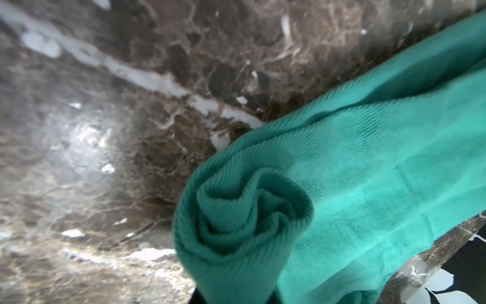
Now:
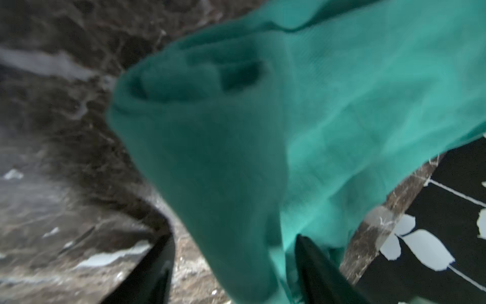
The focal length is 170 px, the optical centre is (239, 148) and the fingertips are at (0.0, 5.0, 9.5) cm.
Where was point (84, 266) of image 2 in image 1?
[136, 257]
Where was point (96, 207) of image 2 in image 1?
[158, 206]
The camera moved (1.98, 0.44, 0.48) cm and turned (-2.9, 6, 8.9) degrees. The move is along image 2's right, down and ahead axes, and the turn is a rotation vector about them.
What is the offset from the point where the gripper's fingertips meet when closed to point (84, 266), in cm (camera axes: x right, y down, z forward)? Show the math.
Same point in image 1: (136, 257)
Lens distortion: small
With the camera's turn undone = (136, 257) rotated by (2.9, -6, -8.9) degrees = (133, 268)
Disparity in x = 133 − 84 = 49 px
Pixels from centre = 133 − 239 = -106 px
Depth = (focal length × move right − pixels from centre × move ahead) / disparity = (170 × 1.98 − (-106) × 0.48) / 49 = (336.6 − (-50.88)) / 49 = 387.48 / 49 = 7.9 cm
Right of the camera ≈ -7.2 cm
Down from the camera ≈ 5.2 cm
From the fingertips = (right, down, depth) − fingertips = (-7.2, 5.2, 7.9) − (0.0, 5.0, 9.5) = (-7.2, 0.2, -1.6) cm
If I closed now, would that point be between the fingertips? no
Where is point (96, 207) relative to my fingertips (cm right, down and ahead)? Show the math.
Same point in image 1: (158, 206)
Lens distortion: small
With the camera's turn undone = (158, 206) rotated by (2.9, -6, -8.9) degrees = (147, 213)
Disparity in x = 147 − 96 = 51 px
Pixels from centre = 147 − 239 = -92 px
Depth = (focal length × move right − pixels from centre × move ahead) / disparity = (170 × 1.98 − (-92) × 0.48) / 51 = (336.6 − (-44.16)) / 51 = 380.76 / 51 = 7.5 cm
Right of the camera ≈ -6.3 cm
Down from the camera ≈ 2.4 cm
From the fingertips = (right, down, depth) − fingertips = (-6.3, 2.4, 7.5) − (0.0, 5.0, 9.5) = (-6.3, -2.6, -2.0) cm
If I closed now, would that point be between the fingertips? no
